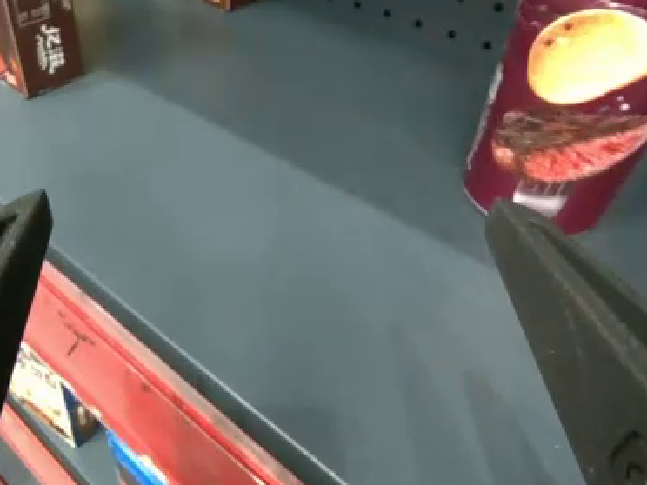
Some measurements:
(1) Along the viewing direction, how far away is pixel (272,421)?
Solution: The depth is 0.217 metres.
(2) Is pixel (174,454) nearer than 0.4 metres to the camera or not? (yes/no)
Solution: yes
